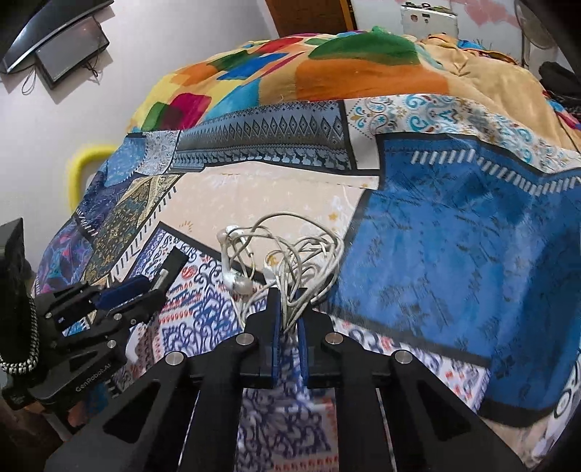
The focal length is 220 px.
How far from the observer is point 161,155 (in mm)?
462

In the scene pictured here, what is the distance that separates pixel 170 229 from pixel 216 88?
39.3 cm

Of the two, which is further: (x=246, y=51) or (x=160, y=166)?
(x=246, y=51)

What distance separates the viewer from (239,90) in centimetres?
28.2

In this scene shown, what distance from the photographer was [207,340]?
139 millimetres

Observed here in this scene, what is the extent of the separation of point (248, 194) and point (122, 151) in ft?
1.928

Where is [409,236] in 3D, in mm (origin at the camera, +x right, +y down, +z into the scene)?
(84, -2, 133)

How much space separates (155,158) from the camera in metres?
0.471

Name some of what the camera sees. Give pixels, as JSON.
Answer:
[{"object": "tangled white earphone cable", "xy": [290, 250]}]

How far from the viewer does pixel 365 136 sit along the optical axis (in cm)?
19.9

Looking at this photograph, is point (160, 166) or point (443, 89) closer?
point (443, 89)

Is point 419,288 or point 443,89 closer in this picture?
point 419,288

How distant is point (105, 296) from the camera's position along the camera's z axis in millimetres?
141

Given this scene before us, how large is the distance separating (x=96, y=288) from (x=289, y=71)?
322 millimetres

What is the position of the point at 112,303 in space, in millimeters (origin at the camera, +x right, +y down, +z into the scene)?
(-148, 54, 146)

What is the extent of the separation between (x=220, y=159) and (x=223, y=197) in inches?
6.66

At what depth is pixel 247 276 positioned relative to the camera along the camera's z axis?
0.154 metres

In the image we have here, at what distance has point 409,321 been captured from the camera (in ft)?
0.355
